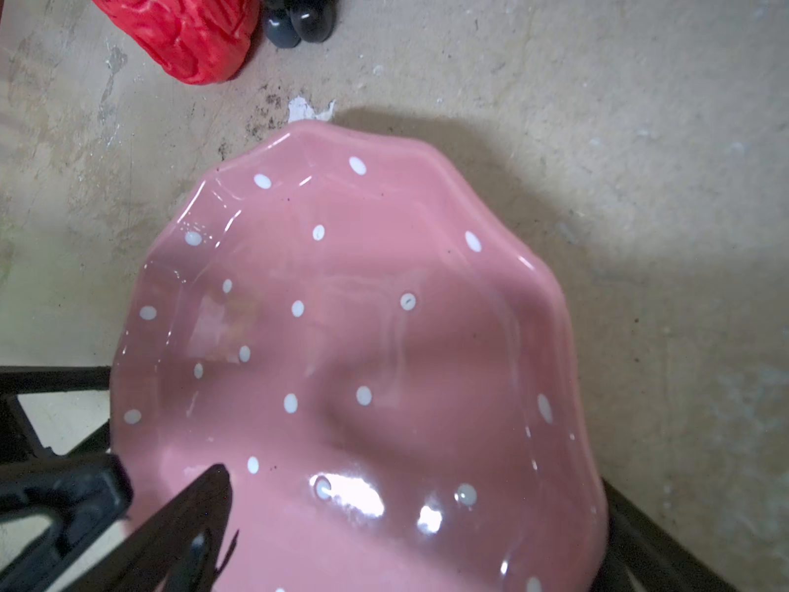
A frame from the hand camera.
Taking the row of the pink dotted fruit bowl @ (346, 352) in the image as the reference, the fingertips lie below it.
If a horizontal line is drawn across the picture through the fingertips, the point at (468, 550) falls below it.
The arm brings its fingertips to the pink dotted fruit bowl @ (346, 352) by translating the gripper 2 cm to the left, 2 cm up and 4 cm forward.
